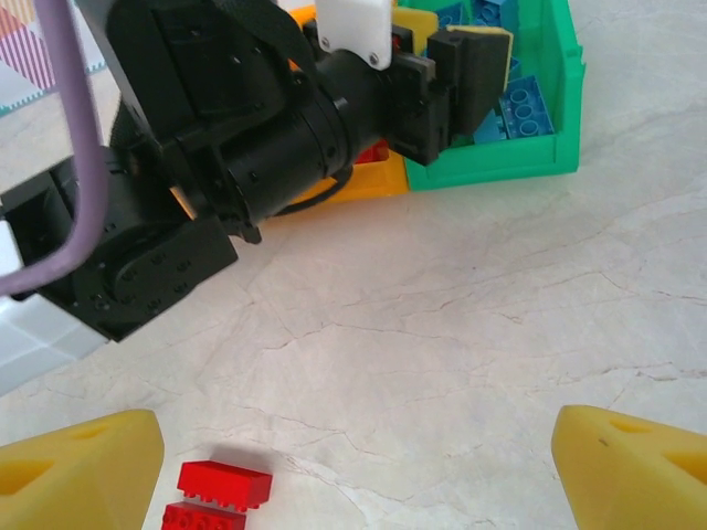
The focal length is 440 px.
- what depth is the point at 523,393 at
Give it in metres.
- 0.292 metres.
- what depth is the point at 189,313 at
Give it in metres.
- 0.422 metres.
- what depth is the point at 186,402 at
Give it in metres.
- 0.389 metres.
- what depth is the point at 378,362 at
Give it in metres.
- 0.336 metres.
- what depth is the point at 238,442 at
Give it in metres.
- 0.356 metres.
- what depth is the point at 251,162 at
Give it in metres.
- 0.201 metres.
